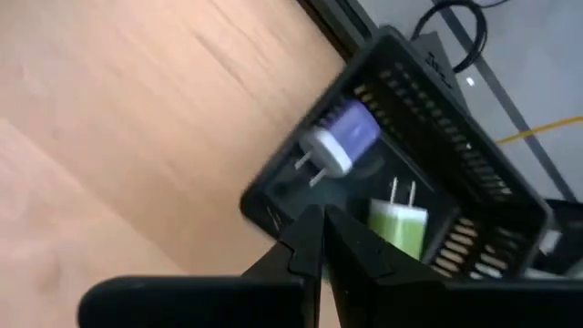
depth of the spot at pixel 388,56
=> 14.4 cm
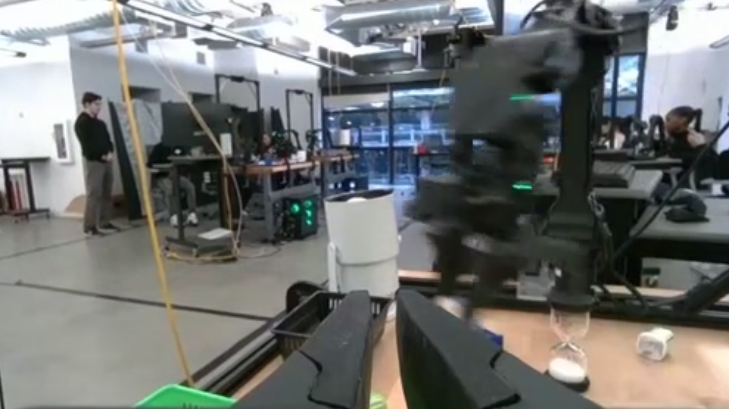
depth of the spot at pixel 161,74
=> 552.2 cm
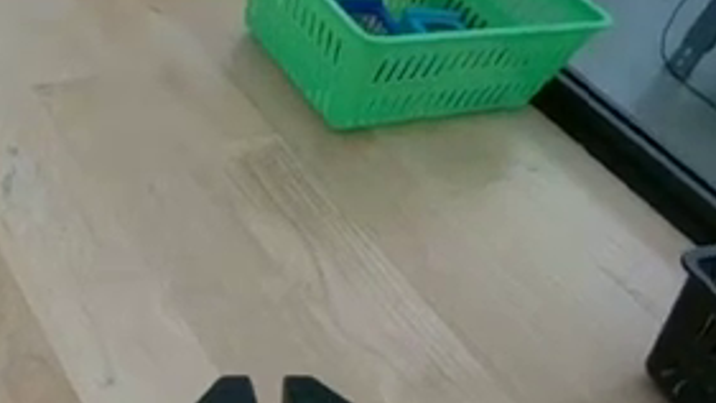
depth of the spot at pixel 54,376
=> 23.8 cm
